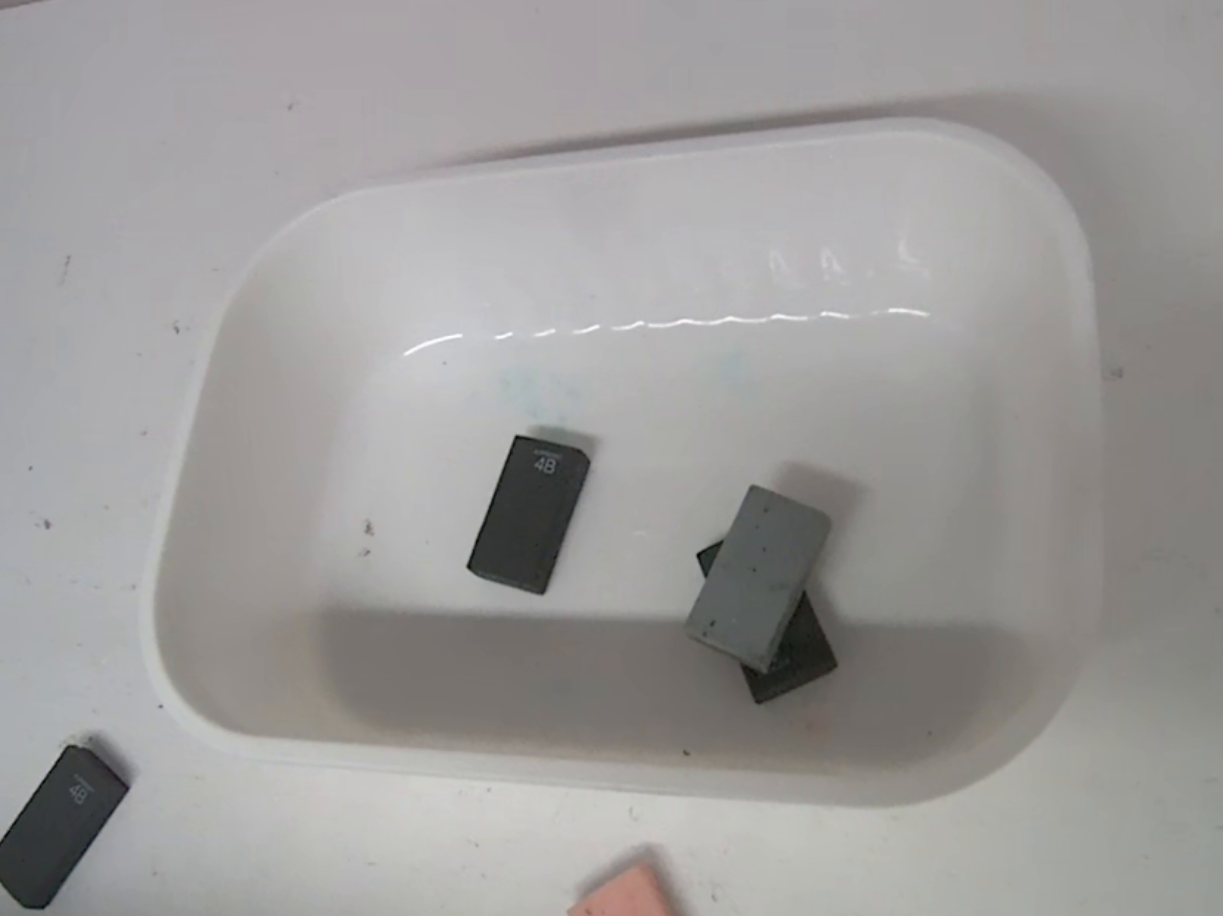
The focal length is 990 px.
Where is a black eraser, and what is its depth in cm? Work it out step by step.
Position in the image: (529, 513)
Endpoints: (503, 584), (554, 442)
Span in pixels = √((554 − 503)² + (584 − 442)²) = 151 px
Real span ≈ 4.5 cm
Distance = focal length × real span / span in pixels = 990 × 4.5 / 151 = 29.5 cm
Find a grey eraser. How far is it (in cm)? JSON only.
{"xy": [758, 569], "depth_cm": 27.4}
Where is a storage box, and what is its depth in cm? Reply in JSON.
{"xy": [212, 480], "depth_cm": 29.4}
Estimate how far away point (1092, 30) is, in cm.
32.5
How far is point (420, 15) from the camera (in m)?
0.413
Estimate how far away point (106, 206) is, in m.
0.428
